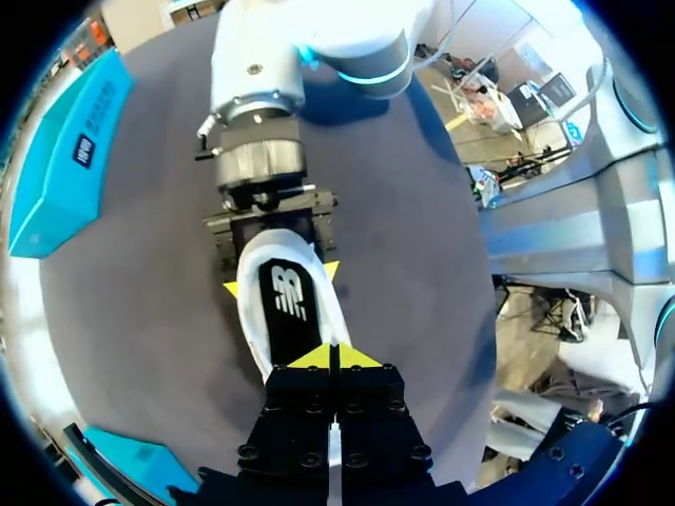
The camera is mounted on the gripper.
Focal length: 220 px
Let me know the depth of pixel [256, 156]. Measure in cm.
Looks like 12.7 cm.
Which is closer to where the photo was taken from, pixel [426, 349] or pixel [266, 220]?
That's pixel [266, 220].
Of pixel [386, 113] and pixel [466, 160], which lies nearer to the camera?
pixel [386, 113]
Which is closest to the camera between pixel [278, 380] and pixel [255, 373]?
The closer one is pixel [278, 380].
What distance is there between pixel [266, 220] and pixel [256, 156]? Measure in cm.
Around 8.4 cm.
